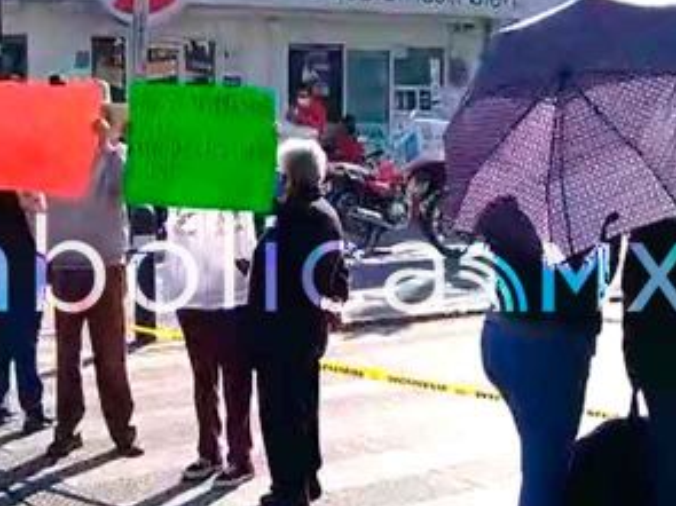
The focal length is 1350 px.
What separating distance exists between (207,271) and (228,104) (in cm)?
83

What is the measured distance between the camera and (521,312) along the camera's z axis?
454 cm

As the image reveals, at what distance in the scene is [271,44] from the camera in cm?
2102

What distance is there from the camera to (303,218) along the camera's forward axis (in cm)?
611

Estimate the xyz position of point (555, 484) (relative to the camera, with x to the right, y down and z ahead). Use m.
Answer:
(0.72, 0.77, 4.60)

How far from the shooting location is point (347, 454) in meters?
7.28

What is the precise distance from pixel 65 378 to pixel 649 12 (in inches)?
162

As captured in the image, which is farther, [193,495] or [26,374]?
[26,374]

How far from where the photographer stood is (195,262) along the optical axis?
263 inches

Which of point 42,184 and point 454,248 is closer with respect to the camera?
point 42,184

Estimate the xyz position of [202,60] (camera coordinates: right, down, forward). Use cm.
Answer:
(-205, -293, 2039)

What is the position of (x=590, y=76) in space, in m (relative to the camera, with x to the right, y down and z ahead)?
(0.74, -0.52, 4.05)

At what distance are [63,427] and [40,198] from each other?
1254mm

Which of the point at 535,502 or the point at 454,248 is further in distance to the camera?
the point at 454,248

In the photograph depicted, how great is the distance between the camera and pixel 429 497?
6509mm

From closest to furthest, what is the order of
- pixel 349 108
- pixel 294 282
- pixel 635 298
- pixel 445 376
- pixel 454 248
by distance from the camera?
pixel 635 298, pixel 294 282, pixel 445 376, pixel 454 248, pixel 349 108

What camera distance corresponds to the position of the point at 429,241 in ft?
51.6

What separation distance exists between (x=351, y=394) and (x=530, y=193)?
4.74 m

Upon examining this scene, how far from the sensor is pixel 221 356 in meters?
6.78

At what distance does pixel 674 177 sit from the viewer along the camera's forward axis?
3.95 m

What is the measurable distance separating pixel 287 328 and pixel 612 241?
2128mm

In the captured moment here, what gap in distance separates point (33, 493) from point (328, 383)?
304cm

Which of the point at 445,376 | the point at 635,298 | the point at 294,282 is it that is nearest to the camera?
the point at 635,298
